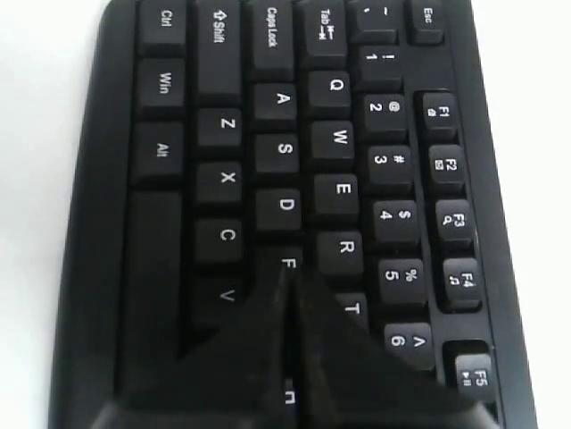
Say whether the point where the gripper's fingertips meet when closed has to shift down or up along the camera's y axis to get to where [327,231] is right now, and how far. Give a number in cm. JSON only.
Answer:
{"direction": "up", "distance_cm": 2.3}

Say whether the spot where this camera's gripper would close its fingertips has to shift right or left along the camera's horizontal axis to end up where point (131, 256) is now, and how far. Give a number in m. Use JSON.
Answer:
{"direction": "left", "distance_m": 0.049}

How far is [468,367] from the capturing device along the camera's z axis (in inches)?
5.18

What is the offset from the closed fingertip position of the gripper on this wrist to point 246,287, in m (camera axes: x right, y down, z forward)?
(-0.013, -0.006, 0.015)

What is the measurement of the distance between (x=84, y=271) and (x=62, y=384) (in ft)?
0.109

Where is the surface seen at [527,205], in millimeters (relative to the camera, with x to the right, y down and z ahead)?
(93, 3, 170)

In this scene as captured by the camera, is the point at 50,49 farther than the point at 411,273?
Yes

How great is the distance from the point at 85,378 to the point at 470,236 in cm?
12.5

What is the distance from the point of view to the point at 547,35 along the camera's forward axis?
18.9 centimetres

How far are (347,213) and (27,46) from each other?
13.7 centimetres

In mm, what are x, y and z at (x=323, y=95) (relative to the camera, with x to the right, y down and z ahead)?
(13, -35, 152)

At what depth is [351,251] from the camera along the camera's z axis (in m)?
0.139

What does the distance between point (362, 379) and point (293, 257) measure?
76 mm

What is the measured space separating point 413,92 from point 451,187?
36 millimetres

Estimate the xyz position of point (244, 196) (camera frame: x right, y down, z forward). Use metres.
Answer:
(-0.013, 0.000, 0.143)

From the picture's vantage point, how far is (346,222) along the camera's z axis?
14.3 cm

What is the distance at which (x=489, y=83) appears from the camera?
0.596 ft

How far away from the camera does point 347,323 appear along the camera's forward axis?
0.084 m

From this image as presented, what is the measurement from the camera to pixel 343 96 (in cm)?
15.2

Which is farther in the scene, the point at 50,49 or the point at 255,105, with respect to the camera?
the point at 50,49

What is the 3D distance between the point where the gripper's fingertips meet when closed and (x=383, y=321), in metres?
0.032

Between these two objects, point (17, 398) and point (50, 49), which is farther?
point (50, 49)

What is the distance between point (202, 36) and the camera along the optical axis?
0.508 feet

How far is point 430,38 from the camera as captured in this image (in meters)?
0.161

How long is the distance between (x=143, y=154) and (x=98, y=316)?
0.052 m
